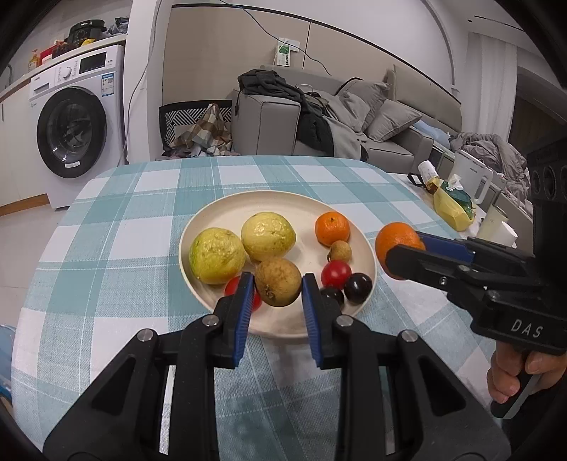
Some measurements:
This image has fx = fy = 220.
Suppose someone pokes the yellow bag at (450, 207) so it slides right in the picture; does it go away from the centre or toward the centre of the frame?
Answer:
away from the centre
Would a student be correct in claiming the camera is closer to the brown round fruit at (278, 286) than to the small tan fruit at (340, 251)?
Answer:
yes
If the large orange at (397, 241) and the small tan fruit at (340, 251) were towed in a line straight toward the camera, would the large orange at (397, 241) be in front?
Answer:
yes
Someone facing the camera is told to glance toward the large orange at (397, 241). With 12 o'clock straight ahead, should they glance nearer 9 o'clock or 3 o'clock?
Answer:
9 o'clock
